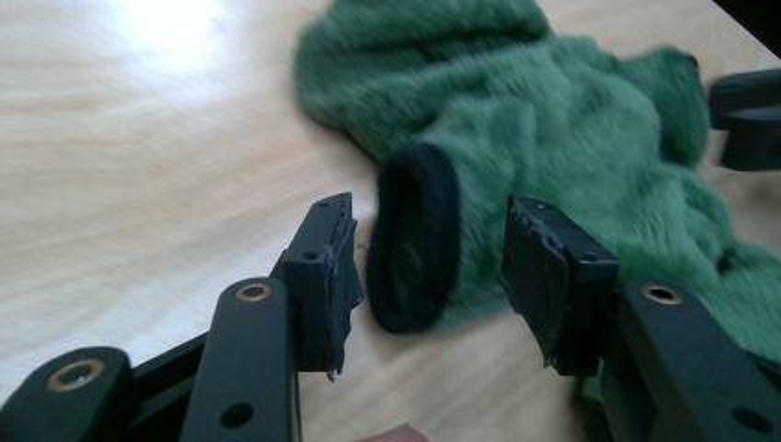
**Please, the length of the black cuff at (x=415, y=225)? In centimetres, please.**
5.2 centimetres

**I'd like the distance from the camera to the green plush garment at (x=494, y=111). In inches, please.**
4.5 inches

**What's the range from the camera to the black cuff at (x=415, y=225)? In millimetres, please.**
104 millimetres

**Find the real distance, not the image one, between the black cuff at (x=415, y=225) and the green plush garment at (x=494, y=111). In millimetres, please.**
42 millimetres

